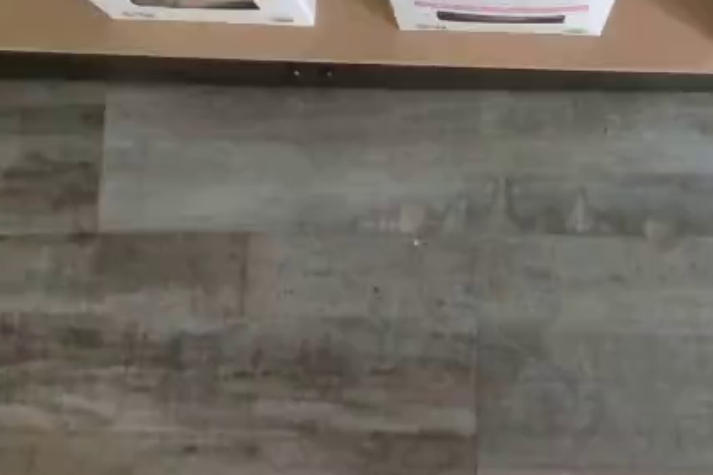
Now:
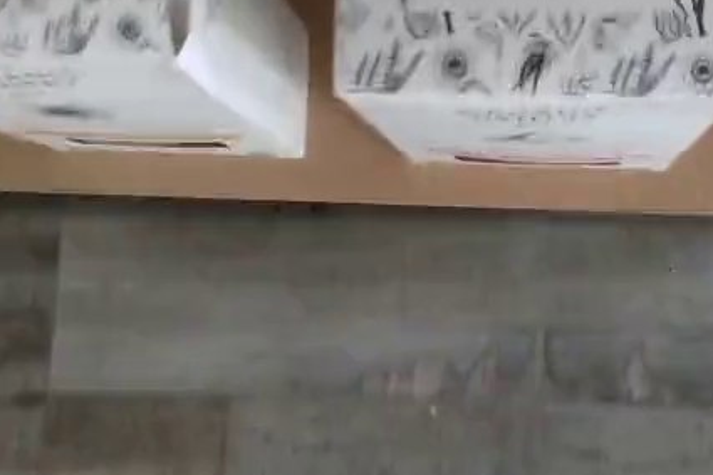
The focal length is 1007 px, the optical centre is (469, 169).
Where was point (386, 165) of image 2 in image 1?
[380, 32]
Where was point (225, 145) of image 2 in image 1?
[256, 5]
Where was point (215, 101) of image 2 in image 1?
out of view
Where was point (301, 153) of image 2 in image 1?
[312, 22]
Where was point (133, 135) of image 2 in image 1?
out of view
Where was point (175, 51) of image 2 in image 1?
out of view
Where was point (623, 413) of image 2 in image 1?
[568, 242]
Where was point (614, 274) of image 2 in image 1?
[562, 133]
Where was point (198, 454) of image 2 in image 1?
[223, 279]
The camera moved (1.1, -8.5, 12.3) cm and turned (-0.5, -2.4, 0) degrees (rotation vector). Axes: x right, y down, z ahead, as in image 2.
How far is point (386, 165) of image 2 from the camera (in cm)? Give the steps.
Same point in image 1: (380, 32)
Lens distortion: small
With the camera's turn undone = (380, 32) rotated by (0.5, 2.4, 0) degrees = (422, 23)
Parallax in y = 23 - 165 = -142 px
Pixels from centre = 23 - 169 = -146 px
Depth = (focal length * move down - pixels from centre * move ahead) / parallax = (1007 * (-8.5) - (-146) * 12.3) / (-142) = (-8559.5 - (-1795.8)) / (-142) = -6763.7 / (-142) = 47.6 cm
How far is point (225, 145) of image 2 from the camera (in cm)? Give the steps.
Same point in image 1: (256, 5)
Lens distortion: small
With the camera's turn undone = (256, 5) rotated by (0.5, 2.4, 0) degrees = (299, -3)
Parallax in y = -3 - 145 = -148 px
Pixels from centre = -3 - 169 = -172 px
Depth = (focal length * move down - pixels from centre * move ahead) / parallax = (1007 * (-8.5) - (-172) * 12.3) / (-148) = (-8559.5 - (-2115.6)) / (-148) = -6443.9 / (-148) = 43.5 cm
